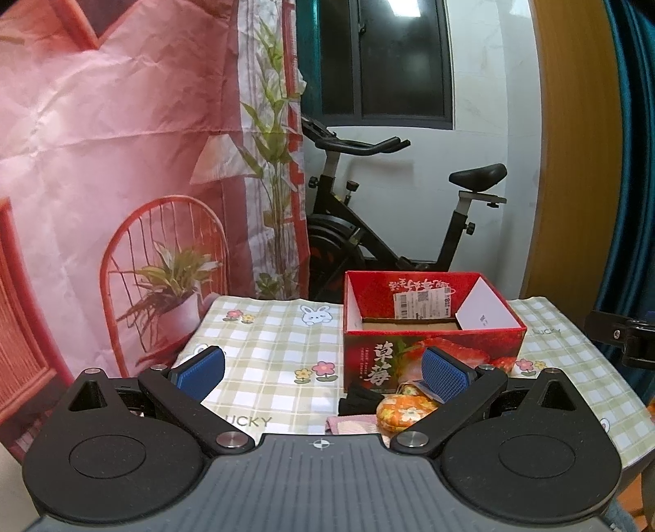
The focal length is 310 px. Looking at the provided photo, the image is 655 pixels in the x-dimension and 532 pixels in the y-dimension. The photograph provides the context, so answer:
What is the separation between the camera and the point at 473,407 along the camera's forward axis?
6.9 centimetres

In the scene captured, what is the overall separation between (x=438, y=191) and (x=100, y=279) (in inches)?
56.23

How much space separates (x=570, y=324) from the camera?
602 mm

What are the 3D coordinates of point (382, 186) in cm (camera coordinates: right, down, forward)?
(30.8, -45.8, 148.5)

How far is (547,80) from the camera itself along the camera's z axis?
1.879ft

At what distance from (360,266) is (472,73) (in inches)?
44.00

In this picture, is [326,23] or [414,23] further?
[326,23]

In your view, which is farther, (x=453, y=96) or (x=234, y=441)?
(x=453, y=96)

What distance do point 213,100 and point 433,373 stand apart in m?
0.799

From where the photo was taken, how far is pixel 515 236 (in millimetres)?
1122

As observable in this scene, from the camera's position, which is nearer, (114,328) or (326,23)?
(114,328)

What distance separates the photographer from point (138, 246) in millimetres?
540

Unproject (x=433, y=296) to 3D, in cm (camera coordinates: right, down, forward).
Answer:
(24.7, 4.3, 64.5)

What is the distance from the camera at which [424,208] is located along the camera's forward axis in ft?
4.766

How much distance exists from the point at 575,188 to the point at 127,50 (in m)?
1.194

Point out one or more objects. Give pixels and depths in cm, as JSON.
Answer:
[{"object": "pink cloth", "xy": [352, 426], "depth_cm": 36.5}, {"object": "orange floral pouch", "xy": [403, 411], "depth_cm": 34.6}, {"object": "checked cloth", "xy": [278, 348], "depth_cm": 61.3}]

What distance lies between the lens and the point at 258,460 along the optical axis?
5.3 cm

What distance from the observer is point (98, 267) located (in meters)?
0.453
